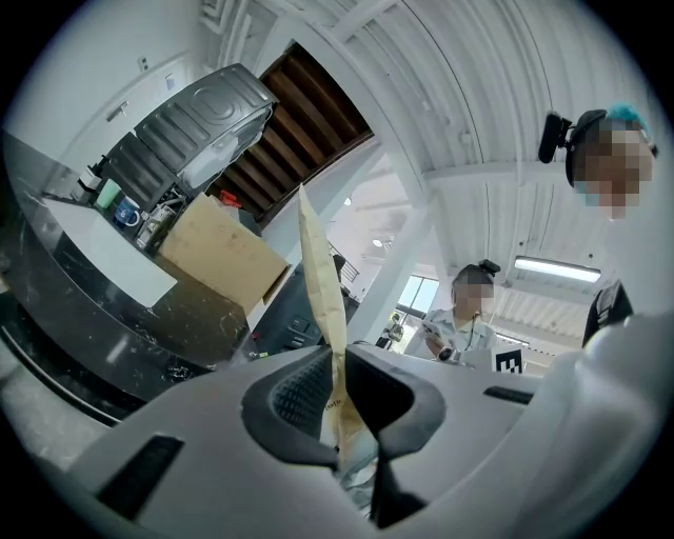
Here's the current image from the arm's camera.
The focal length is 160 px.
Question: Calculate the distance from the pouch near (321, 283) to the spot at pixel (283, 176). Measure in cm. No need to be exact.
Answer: about 226 cm

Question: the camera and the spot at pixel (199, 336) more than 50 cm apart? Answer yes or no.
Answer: no

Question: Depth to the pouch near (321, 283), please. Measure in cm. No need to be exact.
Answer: about 11 cm

